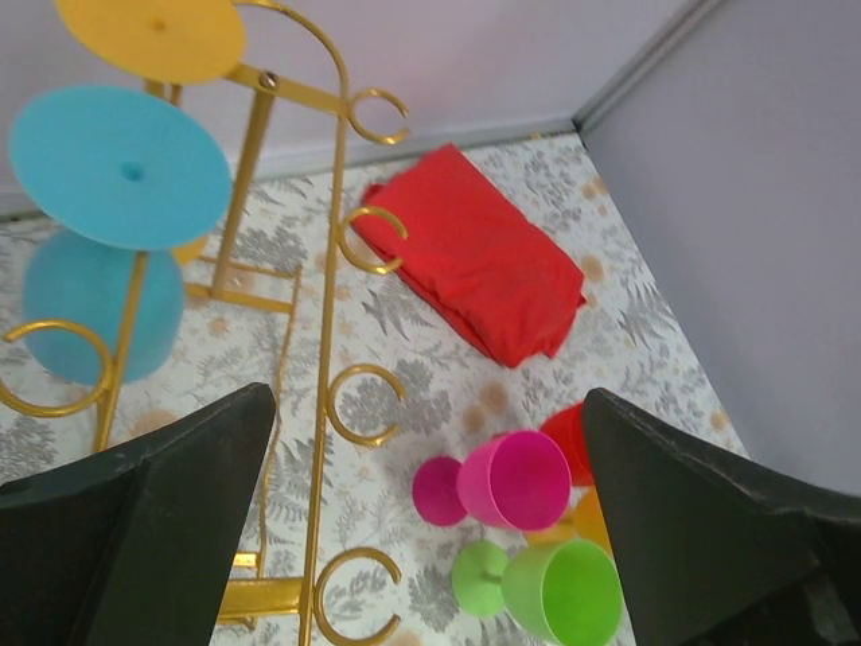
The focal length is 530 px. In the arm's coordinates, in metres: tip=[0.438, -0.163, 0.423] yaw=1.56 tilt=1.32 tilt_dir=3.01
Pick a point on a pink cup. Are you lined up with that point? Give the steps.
Pink cup: at (513, 483)
Spot straight below the gripper: (237, 509)
Gap right in the picture ≈ 0.231 m
Gap up in the picture ≈ 0.023 m
Picture right, in the arm's axes = (cos(yaw), sin(yaw)) = (cos(1.56), sin(1.56)) = (0.011, 1.000)
Picture up, in the arm's axes = (-sin(yaw), cos(yaw)) = (-1.000, 0.011)
Move = gap right × picture right + gap up × picture up = 0.231 × (0.011, 1.000) + 0.023 × (-1.000, 0.011) = (-0.020, 0.231) m
Goal = tip + move = (0.438, -0.163) + (-0.020, 0.231) = (0.418, 0.068) m
Length of the move = √((-0.020)² + 0.231²) = 0.232 m
Lined up (within 0.02 m)? 0.232 ≥ 0.02, so no
